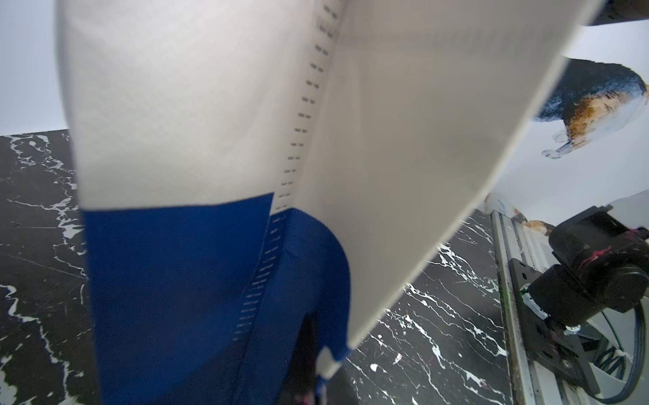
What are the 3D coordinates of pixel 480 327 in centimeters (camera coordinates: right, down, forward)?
(21.3, 15.9, 29.5)

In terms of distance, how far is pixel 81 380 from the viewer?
16.1 cm

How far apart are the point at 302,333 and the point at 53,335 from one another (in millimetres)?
228

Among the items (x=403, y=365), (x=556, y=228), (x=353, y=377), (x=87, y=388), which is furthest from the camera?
(x=556, y=228)

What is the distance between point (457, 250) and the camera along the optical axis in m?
0.414

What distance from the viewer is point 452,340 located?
26.8cm

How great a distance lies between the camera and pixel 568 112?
0.462m

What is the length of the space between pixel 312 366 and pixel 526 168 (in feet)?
2.259

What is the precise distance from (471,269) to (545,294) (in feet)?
0.292

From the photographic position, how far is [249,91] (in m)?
0.053

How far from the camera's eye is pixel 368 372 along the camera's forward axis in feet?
0.709

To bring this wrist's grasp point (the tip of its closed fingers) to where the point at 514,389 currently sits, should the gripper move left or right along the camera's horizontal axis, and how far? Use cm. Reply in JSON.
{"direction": "right", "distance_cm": 21.3}

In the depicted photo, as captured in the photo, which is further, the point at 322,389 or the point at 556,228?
the point at 556,228

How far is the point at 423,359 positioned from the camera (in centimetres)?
24.0

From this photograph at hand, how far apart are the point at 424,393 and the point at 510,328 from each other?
18.3cm

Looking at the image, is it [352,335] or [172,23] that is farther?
[352,335]

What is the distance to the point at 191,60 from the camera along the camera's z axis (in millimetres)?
46

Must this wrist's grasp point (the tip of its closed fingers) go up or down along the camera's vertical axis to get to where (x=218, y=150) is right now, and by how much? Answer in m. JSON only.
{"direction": "up", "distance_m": 0.061}

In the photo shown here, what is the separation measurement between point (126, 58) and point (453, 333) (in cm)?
35.8

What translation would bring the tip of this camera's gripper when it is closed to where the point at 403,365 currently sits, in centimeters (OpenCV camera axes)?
(8.8, 11.0, 13.5)

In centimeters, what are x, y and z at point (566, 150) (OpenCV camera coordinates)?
(53.4, -9.4, 48.4)

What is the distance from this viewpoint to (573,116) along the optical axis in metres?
0.461

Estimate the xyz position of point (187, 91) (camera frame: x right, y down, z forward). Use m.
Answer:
(-0.027, -0.021, 0.047)

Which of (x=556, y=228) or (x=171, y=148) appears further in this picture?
(x=556, y=228)

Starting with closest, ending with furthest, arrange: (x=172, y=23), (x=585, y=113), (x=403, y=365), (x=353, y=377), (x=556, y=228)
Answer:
(x=172, y=23)
(x=353, y=377)
(x=403, y=365)
(x=556, y=228)
(x=585, y=113)

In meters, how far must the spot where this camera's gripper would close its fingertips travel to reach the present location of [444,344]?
0.247

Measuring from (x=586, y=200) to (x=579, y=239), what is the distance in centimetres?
34.9
